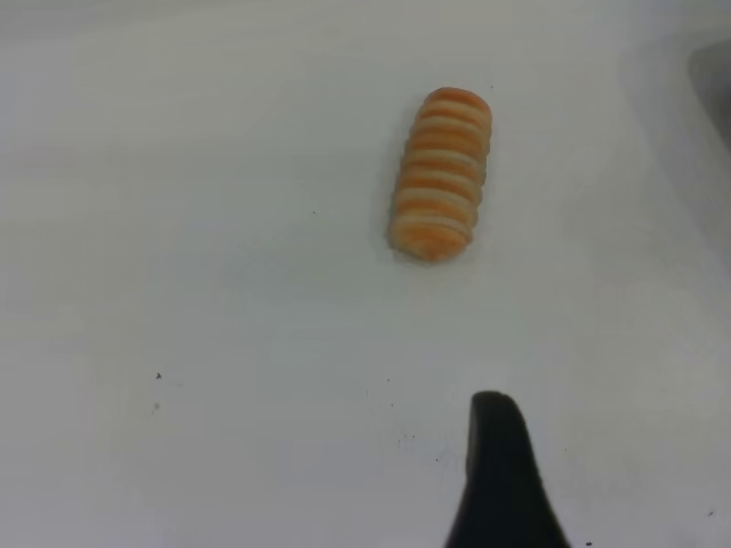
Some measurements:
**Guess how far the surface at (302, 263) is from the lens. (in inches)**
20.4 in

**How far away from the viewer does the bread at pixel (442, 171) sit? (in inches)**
20.3 in

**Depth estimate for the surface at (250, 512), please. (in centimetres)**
44.2 cm

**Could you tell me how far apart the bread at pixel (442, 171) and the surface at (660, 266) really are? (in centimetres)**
18.6 cm

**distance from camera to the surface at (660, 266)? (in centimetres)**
54.4 cm

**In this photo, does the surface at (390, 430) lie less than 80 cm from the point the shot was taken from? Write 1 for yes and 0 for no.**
1

